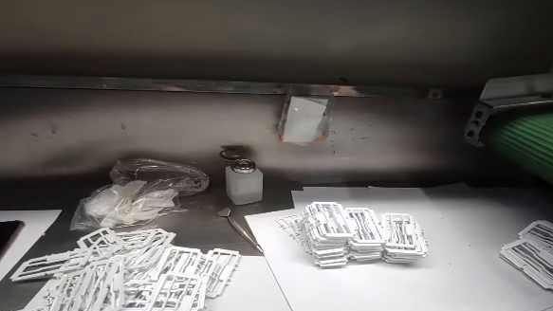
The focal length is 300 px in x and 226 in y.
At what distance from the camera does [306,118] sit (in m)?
0.450

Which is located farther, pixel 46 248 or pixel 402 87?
pixel 402 87

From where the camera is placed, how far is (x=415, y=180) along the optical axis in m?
0.605

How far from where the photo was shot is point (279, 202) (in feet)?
1.753

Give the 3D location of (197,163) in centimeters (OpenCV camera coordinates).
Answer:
(-13.9, 2.1, 53.2)

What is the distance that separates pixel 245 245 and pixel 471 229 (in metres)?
0.381

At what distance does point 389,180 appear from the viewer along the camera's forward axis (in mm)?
595

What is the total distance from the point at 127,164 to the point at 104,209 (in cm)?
10.8

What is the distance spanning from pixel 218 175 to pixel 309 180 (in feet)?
0.578

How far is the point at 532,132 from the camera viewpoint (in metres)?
0.369

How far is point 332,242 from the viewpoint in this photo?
1.204 feet

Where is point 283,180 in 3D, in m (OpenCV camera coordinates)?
(0.014, 0.066, 0.584)

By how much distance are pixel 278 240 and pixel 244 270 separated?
0.084 m

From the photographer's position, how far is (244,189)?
1.659 feet

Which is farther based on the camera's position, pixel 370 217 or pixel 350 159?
pixel 350 159

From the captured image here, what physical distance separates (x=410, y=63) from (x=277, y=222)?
16.78 inches

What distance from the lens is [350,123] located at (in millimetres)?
522

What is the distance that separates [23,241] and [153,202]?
189 mm

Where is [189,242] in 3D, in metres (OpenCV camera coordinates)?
(-0.130, 0.171, 0.424)

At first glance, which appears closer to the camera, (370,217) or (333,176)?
(370,217)

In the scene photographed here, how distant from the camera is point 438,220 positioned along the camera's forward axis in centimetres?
49.6
